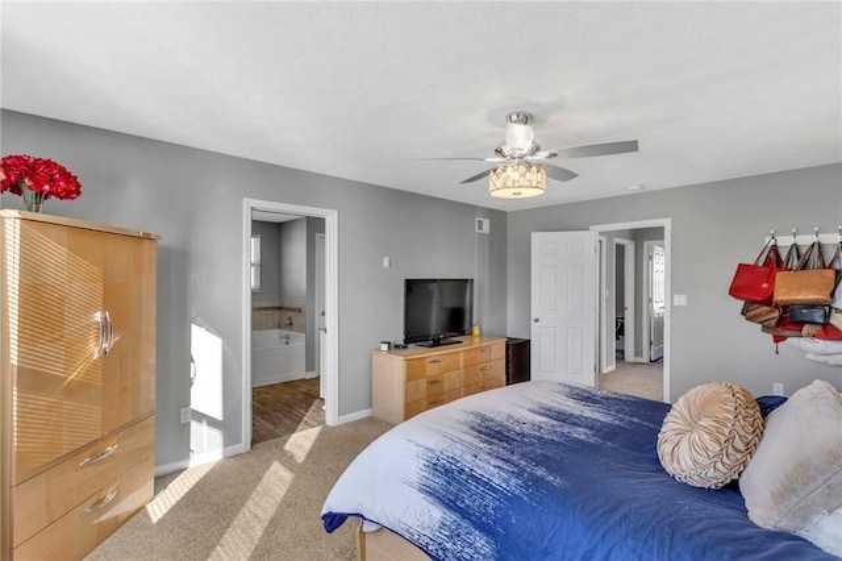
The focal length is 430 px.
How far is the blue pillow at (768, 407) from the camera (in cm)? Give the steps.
Edges: (762, 417), (787, 397)
Real size ≈ 15.1 cm
Size in the image = √((787 - 762)² + (417 - 397)²) = 32 px
Distance from the camera = focal length · real size / size in the image = 430 · 15.1 / 32 = 202.9 cm
